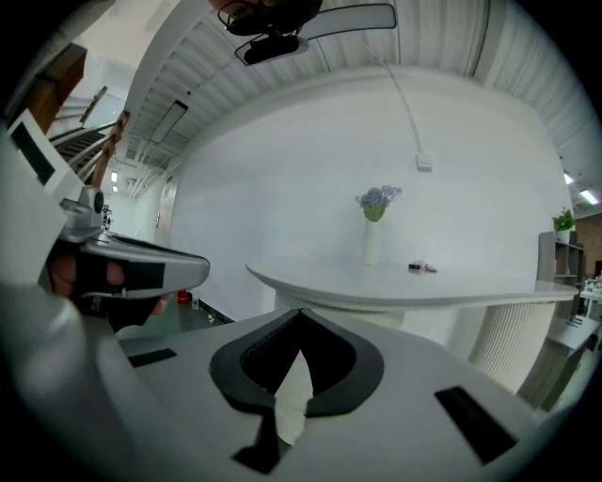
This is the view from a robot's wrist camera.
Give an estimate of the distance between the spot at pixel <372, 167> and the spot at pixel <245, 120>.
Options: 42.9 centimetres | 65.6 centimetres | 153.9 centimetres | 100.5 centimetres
153.9 centimetres
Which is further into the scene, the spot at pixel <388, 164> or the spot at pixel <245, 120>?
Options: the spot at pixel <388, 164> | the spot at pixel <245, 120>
the spot at pixel <245, 120>
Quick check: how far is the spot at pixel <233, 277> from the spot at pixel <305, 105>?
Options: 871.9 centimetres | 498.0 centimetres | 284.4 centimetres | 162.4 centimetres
162.4 centimetres
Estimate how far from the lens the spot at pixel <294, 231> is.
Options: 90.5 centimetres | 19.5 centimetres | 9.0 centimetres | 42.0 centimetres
90.5 centimetres
